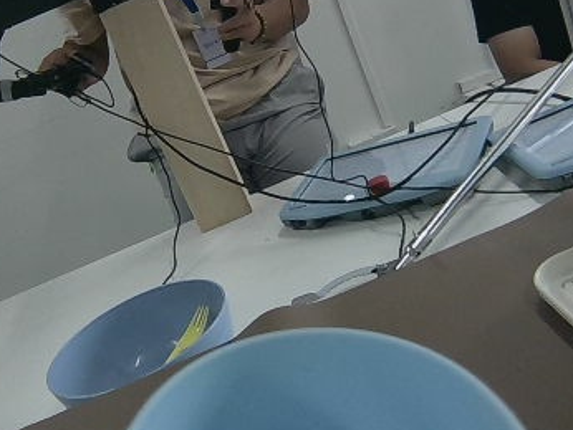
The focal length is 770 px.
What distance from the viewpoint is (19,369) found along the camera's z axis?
3.492 feet

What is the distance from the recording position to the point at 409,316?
60.6 cm

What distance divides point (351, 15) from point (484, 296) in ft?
6.62

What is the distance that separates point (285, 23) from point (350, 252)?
29.57 inches

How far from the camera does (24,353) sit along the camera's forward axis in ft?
3.65

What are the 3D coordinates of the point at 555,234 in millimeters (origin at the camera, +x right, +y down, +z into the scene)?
(218, 15, 631)

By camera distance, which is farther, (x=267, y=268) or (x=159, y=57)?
(x=159, y=57)

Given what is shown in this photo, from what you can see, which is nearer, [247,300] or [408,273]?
[408,273]

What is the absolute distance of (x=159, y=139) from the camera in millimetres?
1217

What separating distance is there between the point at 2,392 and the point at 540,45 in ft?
3.94

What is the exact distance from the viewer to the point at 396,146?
119.1 cm

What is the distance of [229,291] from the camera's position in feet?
3.37

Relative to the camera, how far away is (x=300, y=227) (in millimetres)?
1124

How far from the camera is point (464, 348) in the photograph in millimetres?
544

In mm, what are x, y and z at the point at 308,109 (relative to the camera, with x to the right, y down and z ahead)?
(46, -216, 1573)

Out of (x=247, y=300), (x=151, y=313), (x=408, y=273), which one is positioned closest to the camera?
(x=408, y=273)

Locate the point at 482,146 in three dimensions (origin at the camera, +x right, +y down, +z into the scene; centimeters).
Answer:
(27.0, -9.5, 106.4)

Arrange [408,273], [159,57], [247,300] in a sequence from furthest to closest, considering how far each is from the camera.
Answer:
[159,57] > [247,300] > [408,273]

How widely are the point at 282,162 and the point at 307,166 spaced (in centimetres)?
5.0

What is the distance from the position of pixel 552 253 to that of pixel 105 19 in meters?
0.80

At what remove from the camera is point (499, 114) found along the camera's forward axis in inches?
46.47

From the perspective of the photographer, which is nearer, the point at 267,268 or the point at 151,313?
the point at 151,313

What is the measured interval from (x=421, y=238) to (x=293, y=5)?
864mm
